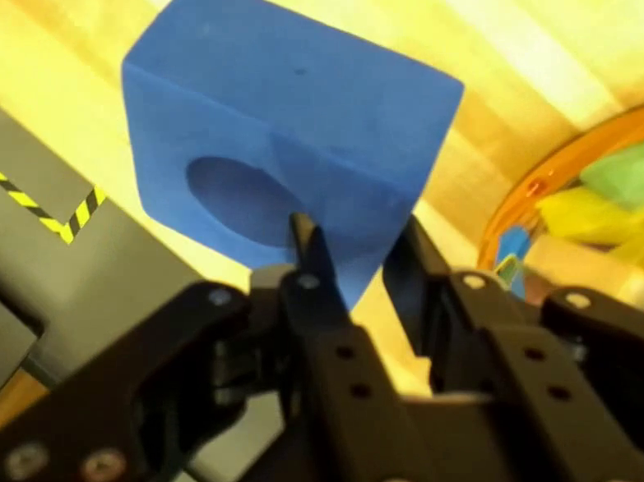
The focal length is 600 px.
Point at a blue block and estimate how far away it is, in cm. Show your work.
Position in the image: (289, 76)
Edge pixels: (122, 79), (418, 199)
Apparent span = sqrt((418 - 122)**2 + (199 - 79)**2) = 319 px
Real span ~ 7.9 cm
Distance from the camera = focal length * real span / apparent span = 600 * 7.9 / 319 = 14.9 cm
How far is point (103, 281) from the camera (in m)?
2.169
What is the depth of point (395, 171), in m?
0.140
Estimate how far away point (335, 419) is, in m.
0.080
